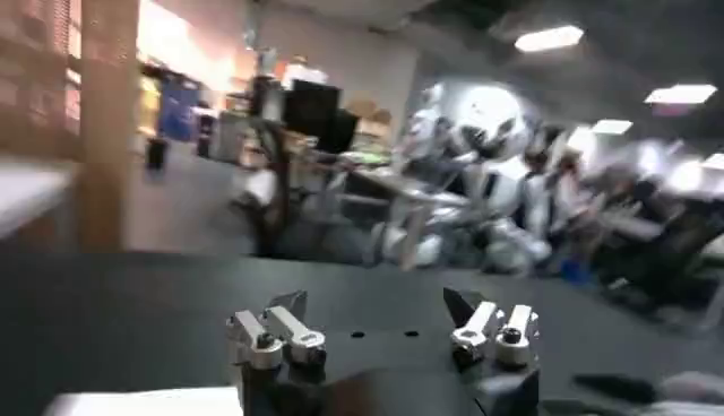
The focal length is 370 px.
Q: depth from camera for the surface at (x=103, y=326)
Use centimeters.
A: 38.4 centimeters
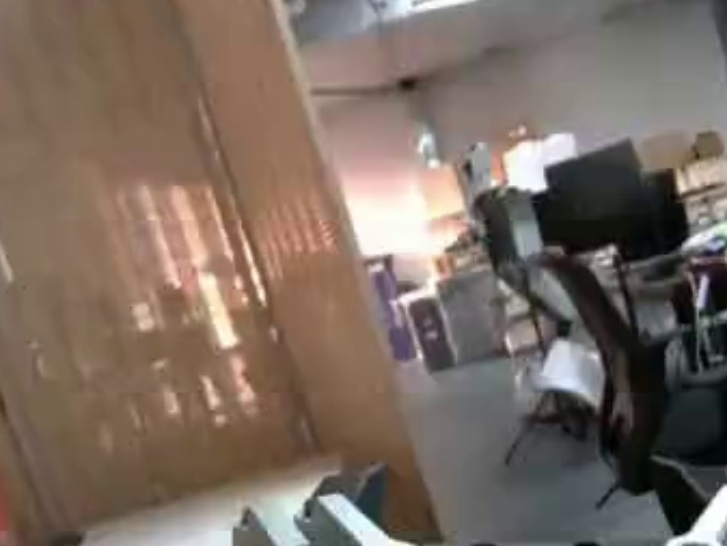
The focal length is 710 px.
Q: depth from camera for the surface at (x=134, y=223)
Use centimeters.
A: 140.6 centimeters
